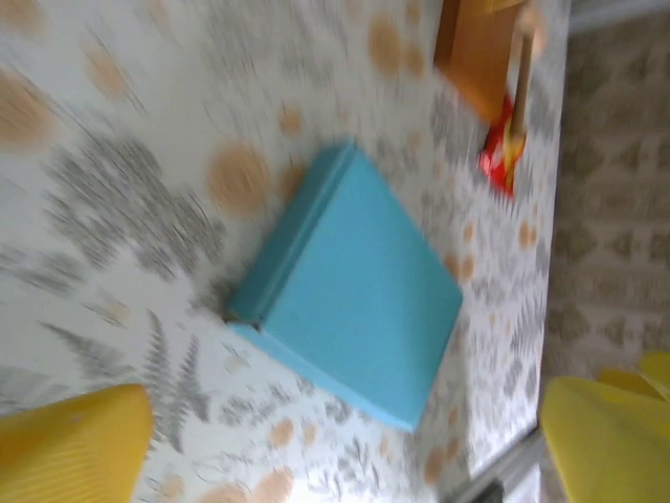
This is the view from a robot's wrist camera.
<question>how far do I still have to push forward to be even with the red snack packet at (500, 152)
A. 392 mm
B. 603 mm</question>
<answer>A.</answer>
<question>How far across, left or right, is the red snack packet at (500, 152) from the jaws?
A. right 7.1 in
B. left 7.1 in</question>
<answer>A.</answer>
